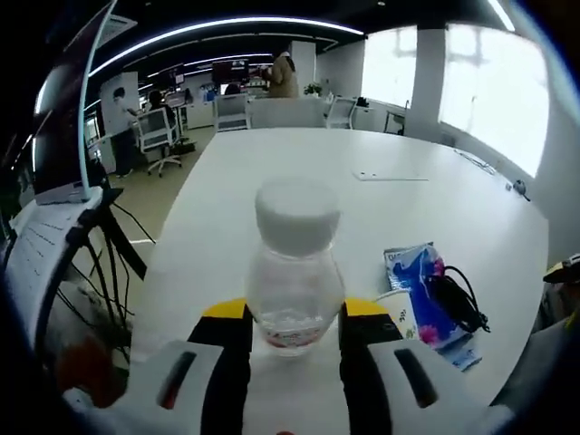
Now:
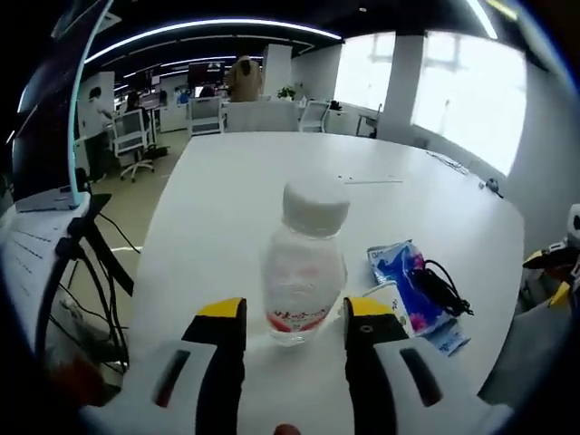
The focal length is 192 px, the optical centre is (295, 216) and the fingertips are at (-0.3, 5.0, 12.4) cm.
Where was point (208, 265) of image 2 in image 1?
[220, 262]
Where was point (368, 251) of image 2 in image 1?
[385, 252]
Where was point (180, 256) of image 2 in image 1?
[193, 251]
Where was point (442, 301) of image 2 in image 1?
[458, 315]
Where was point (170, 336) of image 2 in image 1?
[179, 332]
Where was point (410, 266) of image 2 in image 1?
[429, 272]
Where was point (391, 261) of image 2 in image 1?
[408, 265]
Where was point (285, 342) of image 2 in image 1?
[286, 353]
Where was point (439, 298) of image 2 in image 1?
[455, 311]
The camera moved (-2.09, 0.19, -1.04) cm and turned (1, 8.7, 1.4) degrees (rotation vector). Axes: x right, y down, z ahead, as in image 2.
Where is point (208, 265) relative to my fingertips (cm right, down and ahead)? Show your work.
Same point in image 1: (220, 262)
Lens distortion: too large to triangulate
Depth by eye ≈ 24.7 cm
Right of the camera ≈ -12.4 cm
Down from the camera ≈ 7.1 cm
From the fingertips = (right, down, depth) - fingertips = (-12.4, 7.1, 24.7) - (-0.3, 5.0, 12.4) = (-12.1, 2.1, 12.3) cm
Would closing now pinch that exact spot? no
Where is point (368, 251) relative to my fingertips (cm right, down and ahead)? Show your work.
Same point in image 1: (385, 252)
Lens distortion: too large to triangulate
Depth by eye ≈ 27.5 cm
Right of the camera ≈ 11.1 cm
Down from the camera ≈ 5.4 cm
From the fingertips = (right, down, depth) - fingertips = (11.1, 5.4, 27.5) - (-0.3, 5.0, 12.4) = (11.4, 0.4, 15.1) cm
Would closing now pinch that exact spot? no
